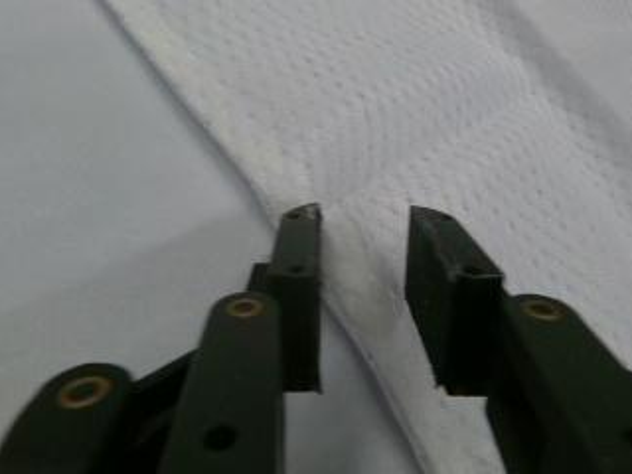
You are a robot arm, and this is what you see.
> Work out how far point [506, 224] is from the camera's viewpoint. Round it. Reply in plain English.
Maybe 0.14 m.
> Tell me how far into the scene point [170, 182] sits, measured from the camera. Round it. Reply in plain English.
Its depth is about 0.13 m.
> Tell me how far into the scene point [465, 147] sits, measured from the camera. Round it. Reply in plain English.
Estimated at 0.15 m.
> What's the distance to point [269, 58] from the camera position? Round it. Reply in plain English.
I'd say 0.13 m.
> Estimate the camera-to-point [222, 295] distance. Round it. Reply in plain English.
I'd say 0.13 m.
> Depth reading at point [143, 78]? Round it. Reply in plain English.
Somewhere near 0.14 m.
